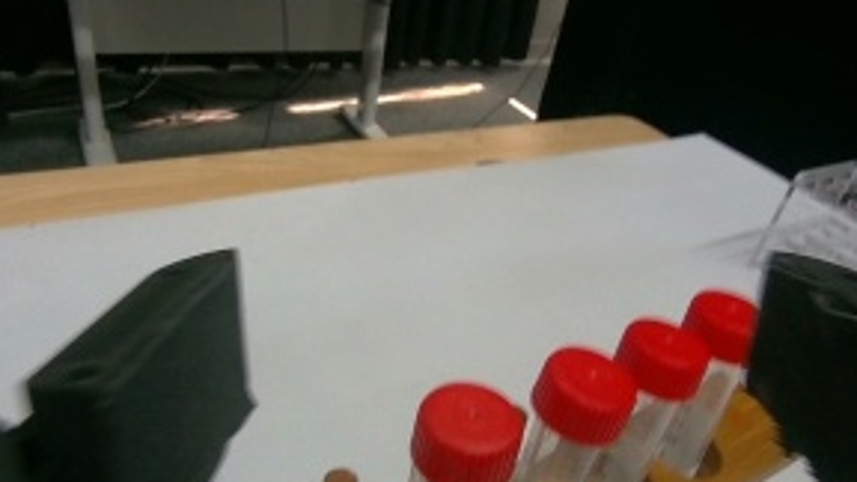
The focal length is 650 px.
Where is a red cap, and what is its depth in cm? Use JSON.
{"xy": [471, 423], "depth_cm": 12.3}
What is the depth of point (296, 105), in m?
2.05
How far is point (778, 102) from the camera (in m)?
1.17
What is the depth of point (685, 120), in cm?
140.0
